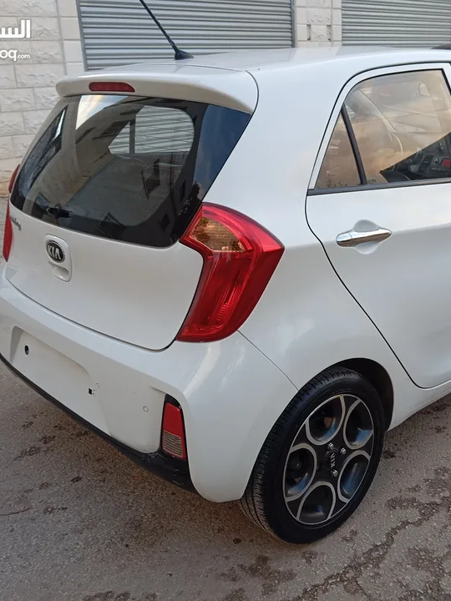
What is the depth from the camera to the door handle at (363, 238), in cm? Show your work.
Edge pixels: (335, 240), (390, 235)
True span across the view ≈ 15.7 cm
Span in pixels = sqrt((390 - 335)^2 + (240 - 235)^2) = 55 px
Focal length ≈ 650 px
Depth = focal length * true span / span in pixels = 650 * 15.7 / 55 = 185.5 cm
